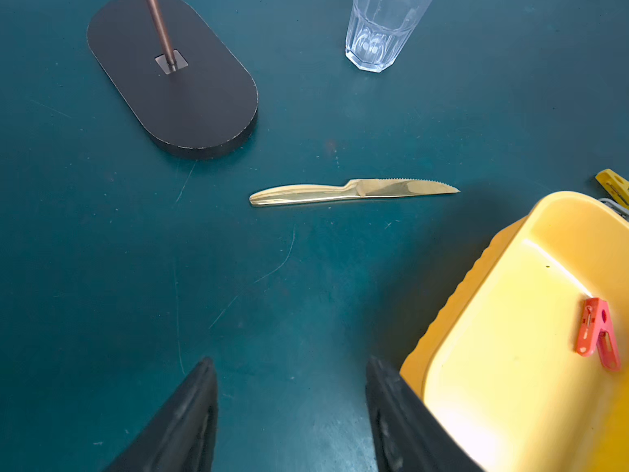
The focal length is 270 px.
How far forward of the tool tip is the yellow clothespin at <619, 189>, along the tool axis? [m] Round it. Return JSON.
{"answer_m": 0.22}

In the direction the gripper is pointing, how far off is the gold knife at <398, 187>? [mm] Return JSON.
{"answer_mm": 204}

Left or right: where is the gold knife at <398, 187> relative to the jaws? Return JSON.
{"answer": "right"}

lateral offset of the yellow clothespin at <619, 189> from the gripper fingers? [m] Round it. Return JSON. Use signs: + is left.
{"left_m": -0.36}

